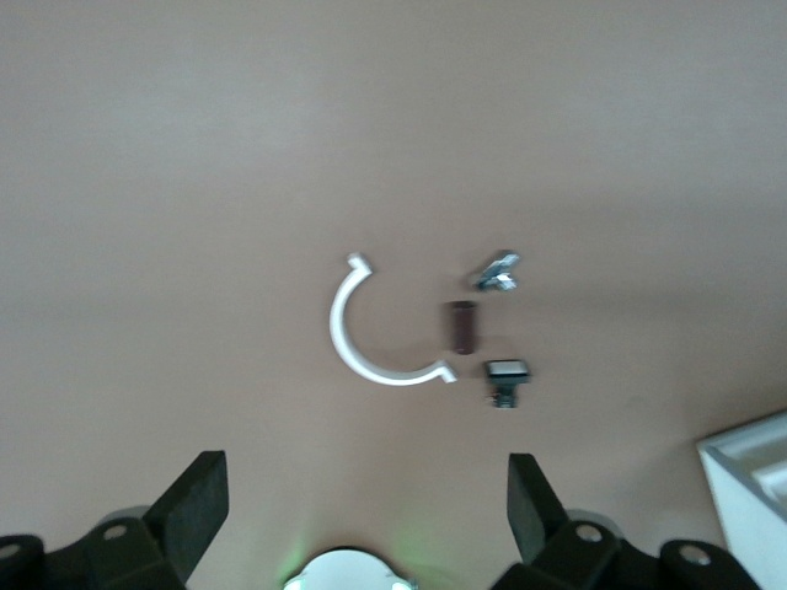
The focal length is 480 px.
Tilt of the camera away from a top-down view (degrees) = 17 deg
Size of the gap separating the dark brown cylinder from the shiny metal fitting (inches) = 0.6 in
